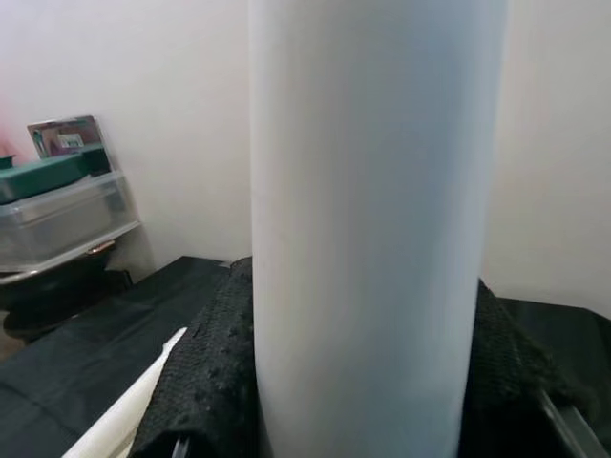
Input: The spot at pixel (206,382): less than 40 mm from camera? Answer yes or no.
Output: No
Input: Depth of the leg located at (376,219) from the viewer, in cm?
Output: ~5.5 cm
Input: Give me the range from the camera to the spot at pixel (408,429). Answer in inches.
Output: ~2.2 in
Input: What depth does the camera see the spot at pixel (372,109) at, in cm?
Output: ~5.4 cm
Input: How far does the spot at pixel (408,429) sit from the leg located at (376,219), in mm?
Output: ~31 mm
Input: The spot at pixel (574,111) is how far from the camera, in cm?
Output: ~48.7 cm
